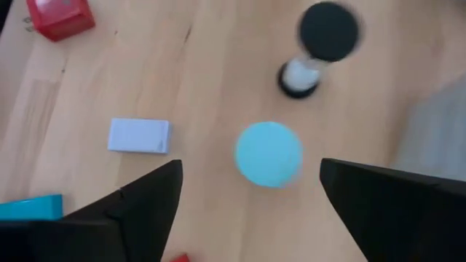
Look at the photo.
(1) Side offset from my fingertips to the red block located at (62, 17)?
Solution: left by 20.1 cm
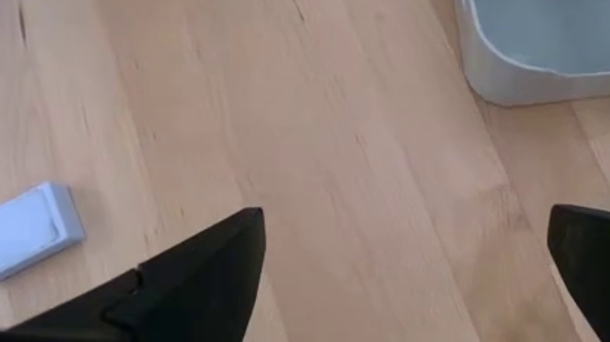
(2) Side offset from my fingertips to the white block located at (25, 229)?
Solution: left by 19.5 cm
